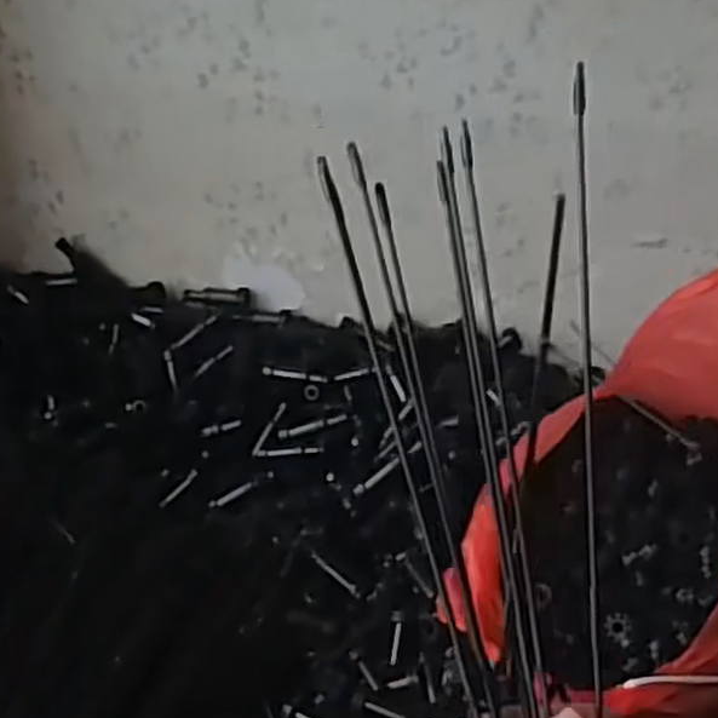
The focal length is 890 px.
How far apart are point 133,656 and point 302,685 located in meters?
0.120

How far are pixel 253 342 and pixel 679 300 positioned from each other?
0.405m

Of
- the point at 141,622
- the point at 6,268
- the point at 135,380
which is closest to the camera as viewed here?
the point at 141,622

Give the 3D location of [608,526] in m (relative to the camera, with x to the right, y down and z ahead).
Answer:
(0.177, 0.121, 0.633)

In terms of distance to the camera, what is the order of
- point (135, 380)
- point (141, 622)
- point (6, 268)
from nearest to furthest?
point (141, 622) < point (135, 380) < point (6, 268)

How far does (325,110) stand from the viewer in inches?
32.96

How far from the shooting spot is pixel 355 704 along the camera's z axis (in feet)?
1.880

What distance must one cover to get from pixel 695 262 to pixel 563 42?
8.67 inches

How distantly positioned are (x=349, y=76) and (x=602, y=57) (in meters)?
0.205

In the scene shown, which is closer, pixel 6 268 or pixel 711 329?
pixel 711 329

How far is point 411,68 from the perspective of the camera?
81.2cm

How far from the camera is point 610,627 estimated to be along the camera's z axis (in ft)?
1.924

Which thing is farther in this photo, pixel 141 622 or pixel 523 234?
pixel 523 234

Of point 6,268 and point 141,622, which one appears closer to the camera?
point 141,622

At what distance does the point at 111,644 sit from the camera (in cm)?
59.3

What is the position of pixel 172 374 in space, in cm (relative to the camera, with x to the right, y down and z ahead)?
(-18.2, 2.0, 86.9)

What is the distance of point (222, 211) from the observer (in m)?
0.895

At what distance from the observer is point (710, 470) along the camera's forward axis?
2.131 ft

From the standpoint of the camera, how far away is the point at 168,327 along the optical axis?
89.6cm

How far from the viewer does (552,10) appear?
78.4 cm

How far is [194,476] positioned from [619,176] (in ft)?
1.481

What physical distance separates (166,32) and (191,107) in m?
0.061

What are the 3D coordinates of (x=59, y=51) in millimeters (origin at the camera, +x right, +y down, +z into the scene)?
(-268, -263, 855)
